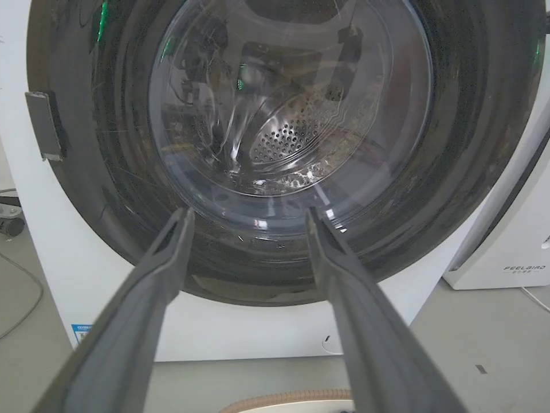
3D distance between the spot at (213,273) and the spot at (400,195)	25.3cm
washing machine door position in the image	(286,114)
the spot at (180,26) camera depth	25.1cm
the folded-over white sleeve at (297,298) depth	not in this picture
